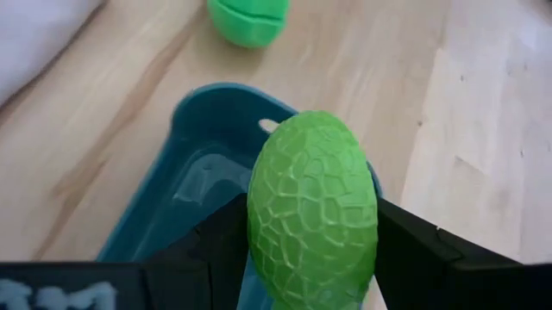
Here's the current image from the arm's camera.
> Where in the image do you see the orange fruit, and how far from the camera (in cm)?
no orange fruit visible
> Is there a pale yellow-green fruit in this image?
yep
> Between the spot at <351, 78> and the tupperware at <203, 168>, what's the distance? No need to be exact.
approx. 13 centimeters
